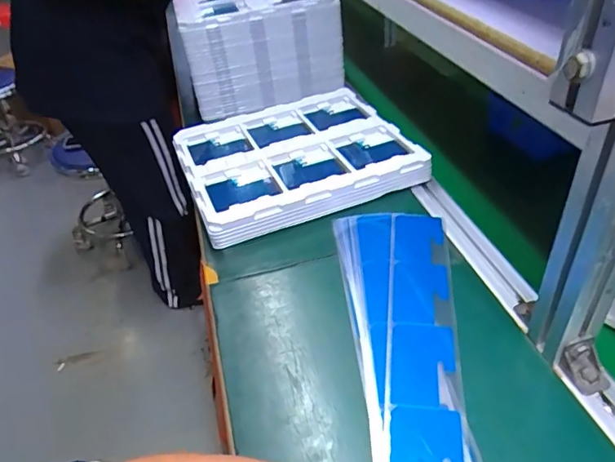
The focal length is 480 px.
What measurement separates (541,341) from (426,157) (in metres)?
0.290

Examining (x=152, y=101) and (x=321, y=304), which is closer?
(x=321, y=304)

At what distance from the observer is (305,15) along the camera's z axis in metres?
0.764

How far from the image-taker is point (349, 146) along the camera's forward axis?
0.713 metres

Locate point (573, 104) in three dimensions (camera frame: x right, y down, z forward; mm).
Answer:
(161, -76, 290)

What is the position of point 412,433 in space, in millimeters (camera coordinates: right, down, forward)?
(88, 171, 406)

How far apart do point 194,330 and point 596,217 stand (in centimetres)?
125.5

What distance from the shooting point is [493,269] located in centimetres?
56.2

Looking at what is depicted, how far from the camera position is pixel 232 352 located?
49.6cm

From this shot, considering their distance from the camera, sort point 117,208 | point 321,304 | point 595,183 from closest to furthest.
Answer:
point 595,183
point 321,304
point 117,208

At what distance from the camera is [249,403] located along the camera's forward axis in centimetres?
45.7

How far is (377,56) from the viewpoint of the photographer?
86.1cm

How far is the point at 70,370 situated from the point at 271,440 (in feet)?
3.915

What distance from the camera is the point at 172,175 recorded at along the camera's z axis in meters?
1.265

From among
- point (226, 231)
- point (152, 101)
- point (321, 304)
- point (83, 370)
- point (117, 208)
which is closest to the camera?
point (321, 304)

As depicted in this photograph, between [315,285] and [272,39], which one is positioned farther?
[272,39]

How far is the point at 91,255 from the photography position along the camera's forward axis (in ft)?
5.885

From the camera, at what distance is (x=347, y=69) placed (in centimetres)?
85.6

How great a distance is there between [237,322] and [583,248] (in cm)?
33.9

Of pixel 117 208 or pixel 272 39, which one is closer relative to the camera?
pixel 272 39

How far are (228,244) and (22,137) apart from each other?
2.246 m

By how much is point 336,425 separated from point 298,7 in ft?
2.093

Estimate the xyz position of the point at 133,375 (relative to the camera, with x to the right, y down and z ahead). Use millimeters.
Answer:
(-502, 415, 1385)
